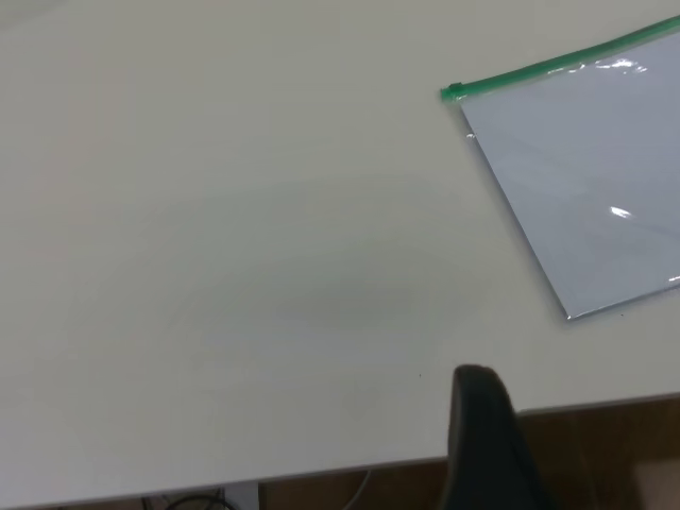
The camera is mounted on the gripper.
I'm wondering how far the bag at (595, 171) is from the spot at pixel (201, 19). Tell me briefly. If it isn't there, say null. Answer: Going straight from the spot at pixel (201, 19) to the bag at (595, 171) covers 39 cm.
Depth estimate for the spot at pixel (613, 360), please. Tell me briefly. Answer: The range from the camera to the spot at pixel (613, 360) is 48 cm.
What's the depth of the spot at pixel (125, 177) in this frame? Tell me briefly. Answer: From the viewpoint of this photo, the spot at pixel (125, 177) is 55 cm away.
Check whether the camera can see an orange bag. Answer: No
